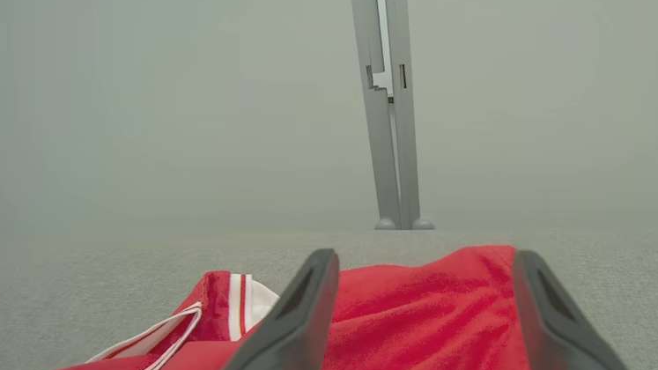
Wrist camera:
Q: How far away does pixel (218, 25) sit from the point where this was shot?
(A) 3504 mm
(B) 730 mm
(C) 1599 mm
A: B
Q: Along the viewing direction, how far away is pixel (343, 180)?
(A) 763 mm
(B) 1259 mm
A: A
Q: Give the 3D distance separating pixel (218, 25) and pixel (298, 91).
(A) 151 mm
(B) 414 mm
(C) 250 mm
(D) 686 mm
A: A
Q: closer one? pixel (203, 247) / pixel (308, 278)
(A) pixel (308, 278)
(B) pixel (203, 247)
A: A
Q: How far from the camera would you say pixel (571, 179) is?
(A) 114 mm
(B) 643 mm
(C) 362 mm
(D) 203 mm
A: B
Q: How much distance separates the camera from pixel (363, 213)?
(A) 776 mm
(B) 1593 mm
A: A
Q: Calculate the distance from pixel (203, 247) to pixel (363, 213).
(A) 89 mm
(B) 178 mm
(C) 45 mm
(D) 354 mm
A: D
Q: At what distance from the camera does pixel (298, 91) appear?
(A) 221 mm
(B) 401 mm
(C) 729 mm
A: C
